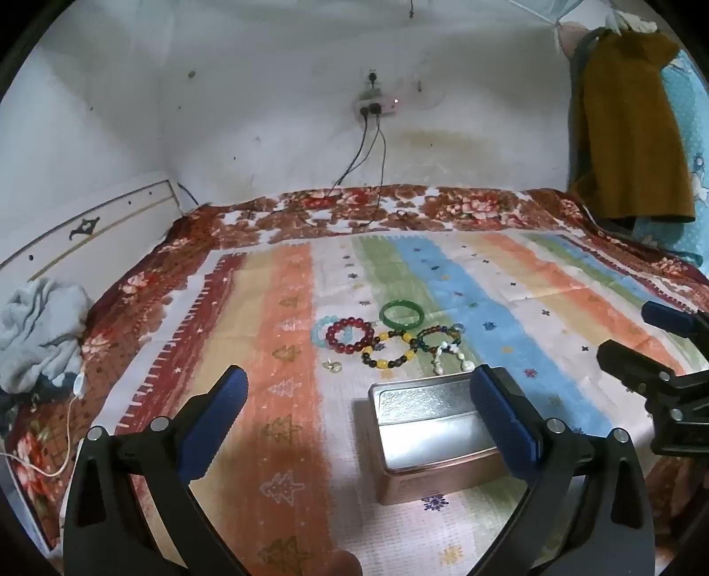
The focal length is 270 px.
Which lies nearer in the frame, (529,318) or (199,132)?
(529,318)

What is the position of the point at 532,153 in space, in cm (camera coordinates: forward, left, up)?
(109.6, -92.4, 74.3)

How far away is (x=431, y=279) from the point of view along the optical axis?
0.561 meters

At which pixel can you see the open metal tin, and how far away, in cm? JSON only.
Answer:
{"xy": [437, 432], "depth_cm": 25.2}

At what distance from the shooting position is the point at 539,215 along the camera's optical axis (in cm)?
101.0

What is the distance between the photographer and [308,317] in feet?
1.476

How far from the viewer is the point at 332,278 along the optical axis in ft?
1.888

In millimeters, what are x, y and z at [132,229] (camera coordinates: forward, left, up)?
(700, 808, 226)

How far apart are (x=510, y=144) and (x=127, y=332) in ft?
5.333

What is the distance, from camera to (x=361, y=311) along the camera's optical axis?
0.464 meters

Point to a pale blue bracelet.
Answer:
(320, 332)

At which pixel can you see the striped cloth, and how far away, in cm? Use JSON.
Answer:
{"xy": [284, 337], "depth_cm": 40.5}

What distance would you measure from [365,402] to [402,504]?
0.132 meters

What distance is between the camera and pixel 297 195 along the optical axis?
43.27 inches

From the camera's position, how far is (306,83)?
2.930 feet

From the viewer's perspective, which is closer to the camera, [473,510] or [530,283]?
[473,510]

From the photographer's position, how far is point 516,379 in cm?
30.4

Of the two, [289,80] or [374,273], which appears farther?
[289,80]

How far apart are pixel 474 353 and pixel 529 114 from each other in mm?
1408

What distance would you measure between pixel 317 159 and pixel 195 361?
99.5cm
